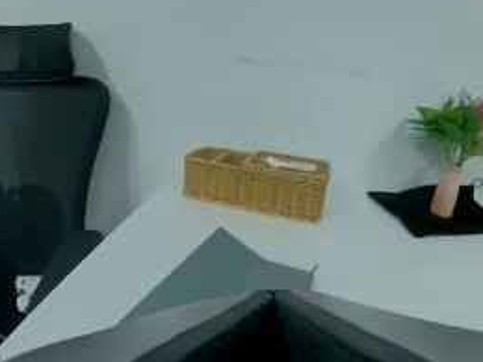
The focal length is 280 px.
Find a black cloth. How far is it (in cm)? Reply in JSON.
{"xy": [411, 206], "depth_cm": 60.6}
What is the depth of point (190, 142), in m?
0.70
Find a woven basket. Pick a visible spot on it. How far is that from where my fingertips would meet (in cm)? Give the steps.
Where the fingertips would meet: pixel (285, 283), depth ≈ 11.0 cm
Woven basket: pixel (229, 177), depth ≈ 55.2 cm
Ahead = object depth - fingertip depth = 55.2 - 11.0 = 44.2 cm
Right of the fingertips ≈ -8.0 cm
Down from the fingertips ≈ -0.9 cm
Total distance = sqrt(ahead^2 + right^2 + down^2) = sqrt(44.2^2 + (-8.0)^2 + (-0.9)^2) = 44.9 cm
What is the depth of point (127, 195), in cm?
74.0
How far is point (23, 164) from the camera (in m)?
0.58
